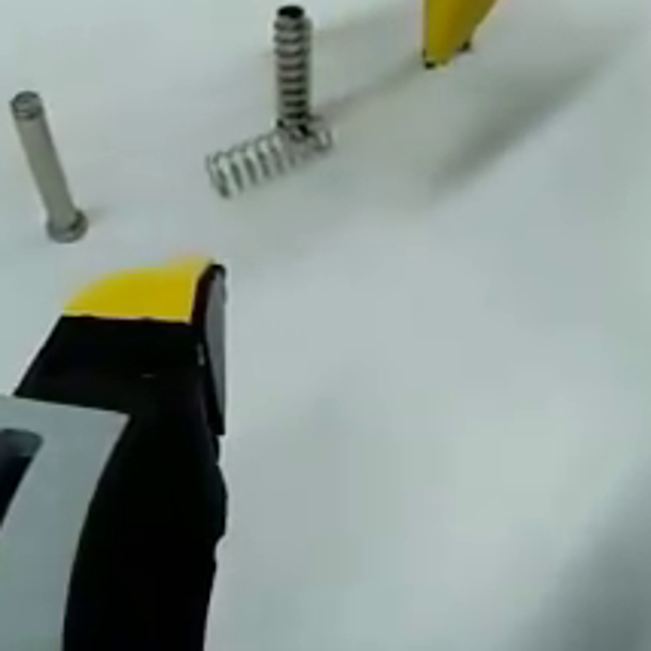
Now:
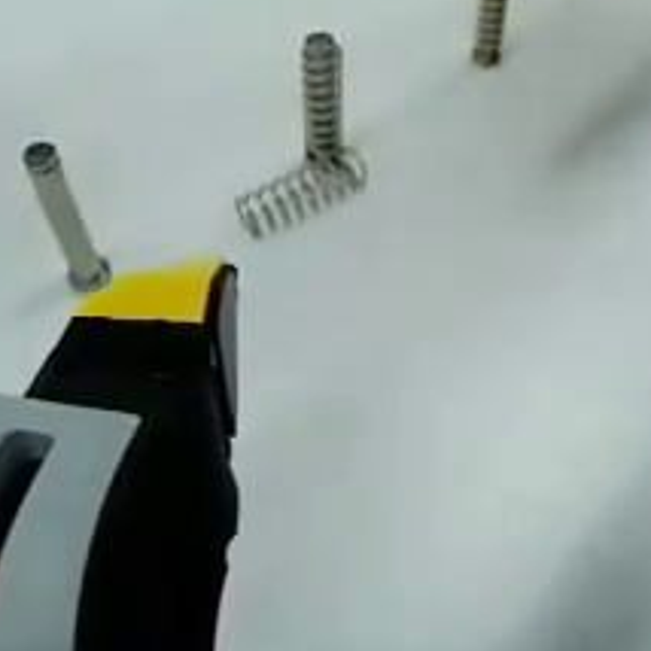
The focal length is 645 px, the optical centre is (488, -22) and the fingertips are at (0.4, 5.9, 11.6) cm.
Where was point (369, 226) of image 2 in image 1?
[340, 195]
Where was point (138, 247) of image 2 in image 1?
[114, 205]
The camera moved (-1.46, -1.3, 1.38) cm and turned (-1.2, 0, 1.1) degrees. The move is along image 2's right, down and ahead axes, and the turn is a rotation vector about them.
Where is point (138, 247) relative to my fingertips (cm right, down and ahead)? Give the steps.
Same point in image 1: (114, 205)
Lens distortion: too large to triangulate
Depth ≈ 19.2 cm
Right of the camera ≈ -12.5 cm
Down from the camera ≈ 9.7 cm
From the fingertips = (right, down, depth) - fingertips = (-12.5, 9.7, 19.2) - (0.4, 5.9, 11.6) = (-12.9, 3.8, 7.6) cm
Would closing now pinch that exact spot? no
